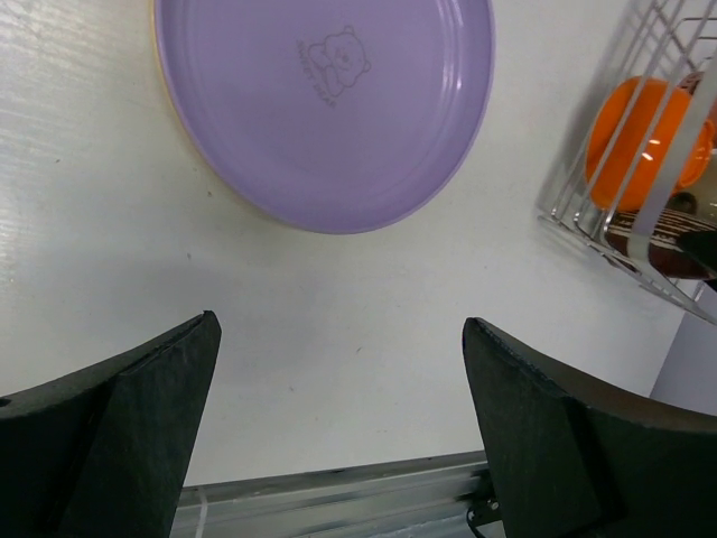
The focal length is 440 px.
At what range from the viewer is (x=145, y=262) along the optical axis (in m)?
0.248

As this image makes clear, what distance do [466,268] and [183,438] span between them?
29.8cm

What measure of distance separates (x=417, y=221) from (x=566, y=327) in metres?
0.257

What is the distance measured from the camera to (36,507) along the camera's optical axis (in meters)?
0.067

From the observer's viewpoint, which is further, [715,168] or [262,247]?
[715,168]

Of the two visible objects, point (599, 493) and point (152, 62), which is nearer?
point (599, 493)

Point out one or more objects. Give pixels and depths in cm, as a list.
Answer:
- plate [325, 101]: 26.5 cm

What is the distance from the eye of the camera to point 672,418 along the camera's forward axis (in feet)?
0.211

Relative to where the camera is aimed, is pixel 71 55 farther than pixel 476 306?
No

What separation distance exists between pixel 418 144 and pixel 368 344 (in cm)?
15.6

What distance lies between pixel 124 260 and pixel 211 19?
13.6 centimetres

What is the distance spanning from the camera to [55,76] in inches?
8.02

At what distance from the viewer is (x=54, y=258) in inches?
8.85

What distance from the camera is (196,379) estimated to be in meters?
0.129

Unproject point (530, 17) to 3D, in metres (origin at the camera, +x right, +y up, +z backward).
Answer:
(0.133, 0.195, -0.332)

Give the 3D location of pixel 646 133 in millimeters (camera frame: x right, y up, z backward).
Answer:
(220, 104, -328)

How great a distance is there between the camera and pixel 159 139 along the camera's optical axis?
23.3 centimetres

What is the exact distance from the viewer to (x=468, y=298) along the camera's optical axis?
1.279 feet
